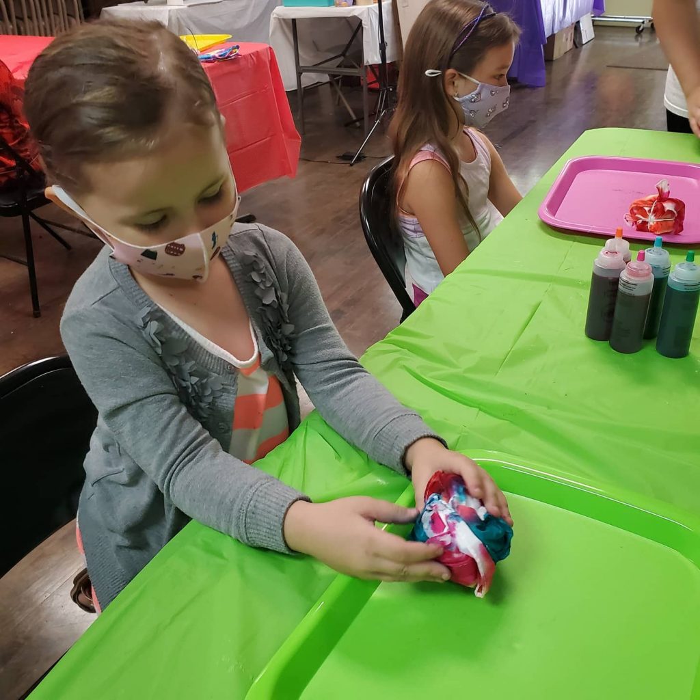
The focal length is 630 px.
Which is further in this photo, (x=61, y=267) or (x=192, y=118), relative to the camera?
(x=61, y=267)

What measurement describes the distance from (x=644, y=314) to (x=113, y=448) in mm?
717

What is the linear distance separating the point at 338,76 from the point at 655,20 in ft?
12.2

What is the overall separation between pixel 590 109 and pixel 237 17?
254cm

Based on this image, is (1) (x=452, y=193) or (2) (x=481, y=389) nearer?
(2) (x=481, y=389)

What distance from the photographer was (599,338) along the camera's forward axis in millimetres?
917

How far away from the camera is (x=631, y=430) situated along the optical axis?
75 centimetres

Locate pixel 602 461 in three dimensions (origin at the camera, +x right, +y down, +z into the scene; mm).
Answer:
(281, 124, 706)

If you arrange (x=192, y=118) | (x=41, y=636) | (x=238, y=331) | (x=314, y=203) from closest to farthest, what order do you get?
(x=192, y=118) → (x=238, y=331) → (x=41, y=636) → (x=314, y=203)

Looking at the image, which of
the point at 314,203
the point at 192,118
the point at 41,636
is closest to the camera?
the point at 192,118

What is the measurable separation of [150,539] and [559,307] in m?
0.68

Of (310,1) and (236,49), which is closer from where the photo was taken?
(236,49)

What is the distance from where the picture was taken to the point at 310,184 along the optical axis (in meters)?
3.57

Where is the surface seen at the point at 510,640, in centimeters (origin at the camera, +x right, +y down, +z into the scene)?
(14, 25, 54)

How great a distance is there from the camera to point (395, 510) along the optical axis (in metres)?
0.60

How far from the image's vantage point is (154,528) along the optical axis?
80 centimetres

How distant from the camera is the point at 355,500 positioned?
60 centimetres

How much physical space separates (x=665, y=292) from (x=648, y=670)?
1.73 ft

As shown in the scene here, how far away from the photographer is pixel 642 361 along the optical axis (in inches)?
34.4

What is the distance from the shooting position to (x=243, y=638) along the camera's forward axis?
54 centimetres

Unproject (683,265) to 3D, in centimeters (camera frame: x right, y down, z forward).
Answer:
(43, -11, 83)

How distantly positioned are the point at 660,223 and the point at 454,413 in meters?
0.61

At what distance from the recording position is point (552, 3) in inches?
194
